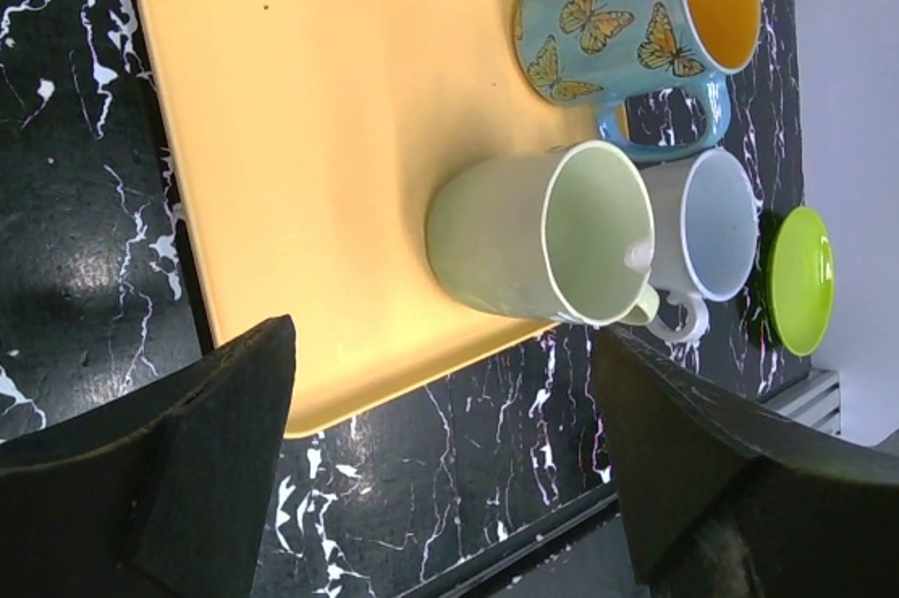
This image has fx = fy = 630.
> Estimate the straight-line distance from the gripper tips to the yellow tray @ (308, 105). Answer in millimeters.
The Euclidean distance from the gripper fingertips to the yellow tray @ (308, 105) is 184 millimeters.
